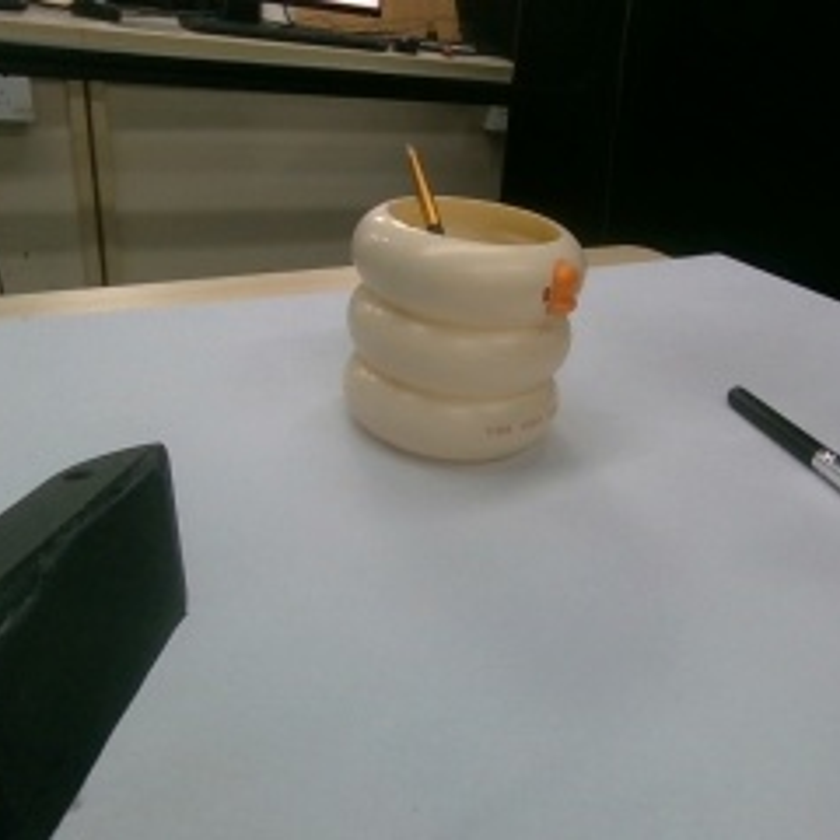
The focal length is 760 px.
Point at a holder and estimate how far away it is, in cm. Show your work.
Position in the image: (460, 334)
Edge pixels: (352, 321), (568, 338)
Size in the image = sqrt((568 - 352)^2 + (338 - 321)^2) = 217 px
Physical size ≈ 9.4 cm
Distance from the camera = focal length * physical size / size in the image = 760 * 9.4 / 217 = 32.9 cm
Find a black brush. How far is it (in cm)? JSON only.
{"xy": [817, 460], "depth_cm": 37.2}
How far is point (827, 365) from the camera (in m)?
0.510
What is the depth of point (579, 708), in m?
0.227
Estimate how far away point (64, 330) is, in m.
0.402
